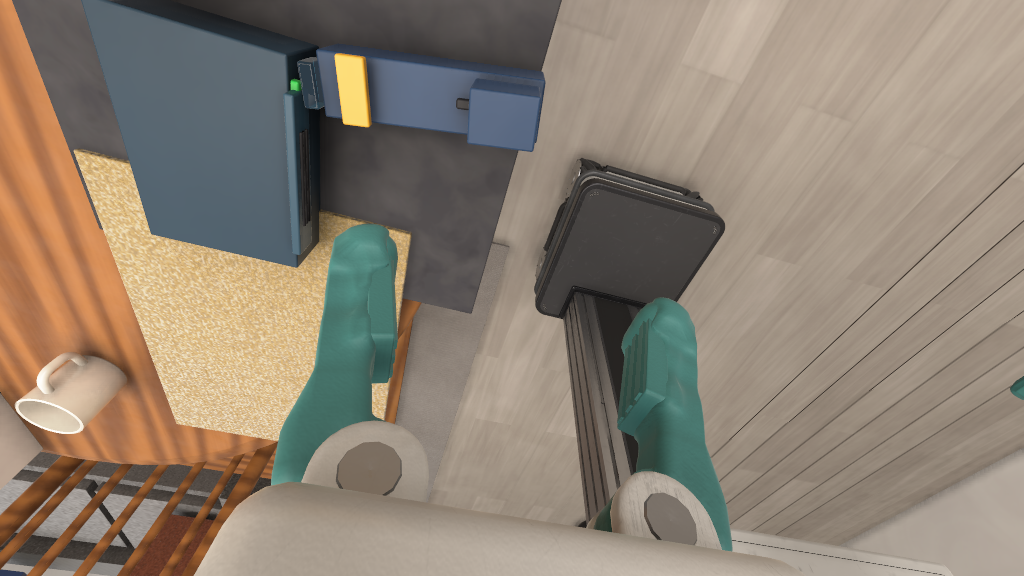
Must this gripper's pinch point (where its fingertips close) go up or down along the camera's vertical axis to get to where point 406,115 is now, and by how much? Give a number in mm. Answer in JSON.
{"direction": "up", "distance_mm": 145}

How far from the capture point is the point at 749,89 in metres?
1.068

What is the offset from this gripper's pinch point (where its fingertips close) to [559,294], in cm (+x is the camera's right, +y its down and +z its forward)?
(13.9, 1.9, 106.1)

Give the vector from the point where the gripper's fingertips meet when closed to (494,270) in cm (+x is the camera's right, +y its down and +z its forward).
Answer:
(-6.4, -6.3, 129.4)

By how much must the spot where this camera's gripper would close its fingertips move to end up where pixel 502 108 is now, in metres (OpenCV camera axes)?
(-0.009, -0.132, 0.169)

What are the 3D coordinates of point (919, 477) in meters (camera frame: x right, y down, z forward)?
(2.210, 1.028, 2.168)

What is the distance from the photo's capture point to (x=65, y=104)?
380 millimetres

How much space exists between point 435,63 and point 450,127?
4.8cm

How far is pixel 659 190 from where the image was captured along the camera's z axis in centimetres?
106.7

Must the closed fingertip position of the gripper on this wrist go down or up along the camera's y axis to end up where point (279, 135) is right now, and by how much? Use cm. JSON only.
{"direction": "up", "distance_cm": 12.8}

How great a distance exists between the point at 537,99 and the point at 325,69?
0.172 m

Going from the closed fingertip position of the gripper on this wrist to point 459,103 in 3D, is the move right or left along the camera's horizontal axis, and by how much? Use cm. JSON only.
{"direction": "left", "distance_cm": 4.4}

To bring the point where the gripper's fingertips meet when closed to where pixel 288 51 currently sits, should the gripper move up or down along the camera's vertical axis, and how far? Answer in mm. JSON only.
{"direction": "up", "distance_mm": 181}

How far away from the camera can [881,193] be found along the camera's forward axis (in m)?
1.228

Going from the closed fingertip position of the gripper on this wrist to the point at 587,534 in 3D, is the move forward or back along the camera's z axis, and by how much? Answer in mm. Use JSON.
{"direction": "back", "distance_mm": 75}

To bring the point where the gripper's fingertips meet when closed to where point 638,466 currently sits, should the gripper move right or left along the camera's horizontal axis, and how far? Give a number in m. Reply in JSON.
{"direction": "right", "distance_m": 0.026}

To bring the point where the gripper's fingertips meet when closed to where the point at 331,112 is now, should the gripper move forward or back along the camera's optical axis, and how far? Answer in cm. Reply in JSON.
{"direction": "forward", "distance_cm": 21.2}

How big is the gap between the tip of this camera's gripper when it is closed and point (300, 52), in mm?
318

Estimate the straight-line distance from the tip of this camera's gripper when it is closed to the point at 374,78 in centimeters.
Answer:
28.1

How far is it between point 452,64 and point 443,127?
49mm
